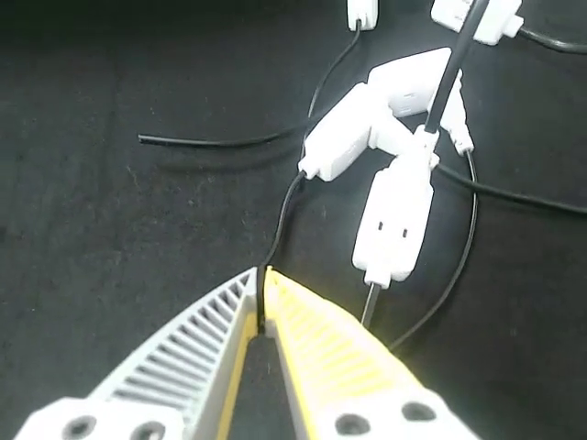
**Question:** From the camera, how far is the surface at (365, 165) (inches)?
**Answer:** 9.3 inches

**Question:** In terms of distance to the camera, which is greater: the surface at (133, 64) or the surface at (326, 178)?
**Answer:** the surface at (133, 64)

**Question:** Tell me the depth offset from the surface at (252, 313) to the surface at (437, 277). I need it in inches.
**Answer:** 3.4 inches

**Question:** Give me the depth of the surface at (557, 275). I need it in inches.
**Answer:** 8.0 inches

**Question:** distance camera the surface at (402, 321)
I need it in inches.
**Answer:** 7.6 inches

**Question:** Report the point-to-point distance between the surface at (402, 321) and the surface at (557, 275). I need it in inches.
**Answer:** 3.2 inches

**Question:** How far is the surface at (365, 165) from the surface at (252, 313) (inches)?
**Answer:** 5.6 inches

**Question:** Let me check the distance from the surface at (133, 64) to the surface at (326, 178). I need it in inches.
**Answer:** 6.3 inches

